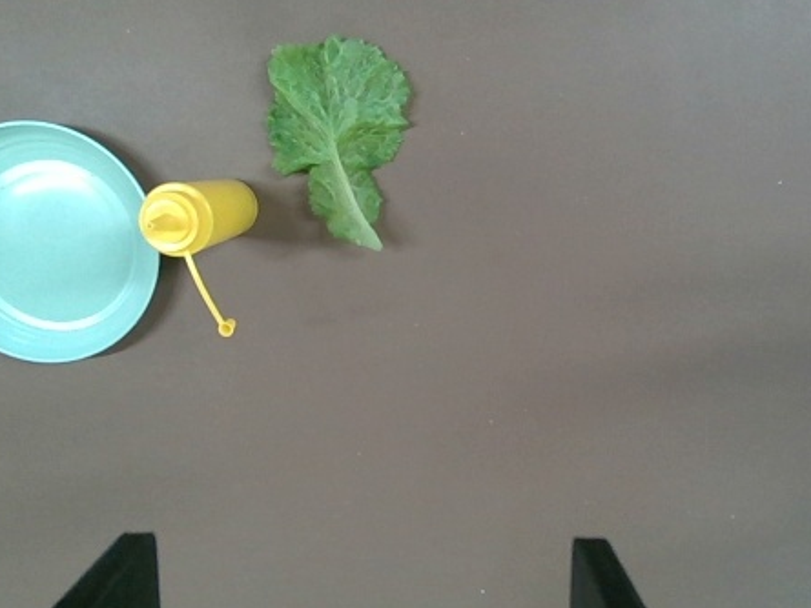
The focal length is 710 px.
Is the gap between the fingertips and the leaf seen at [338, 122] smaller than 20cm? (yes/no)
Answer:
No.
quick check: the yellow squeeze bottle seen at [184, 217] left or right of the tool tip
Answer:
Left.
How far is the yellow squeeze bottle seen at [184, 217] displaced vertically from the end effector's aim, in the end effector frame?
Answer:
Up: 7.7cm.
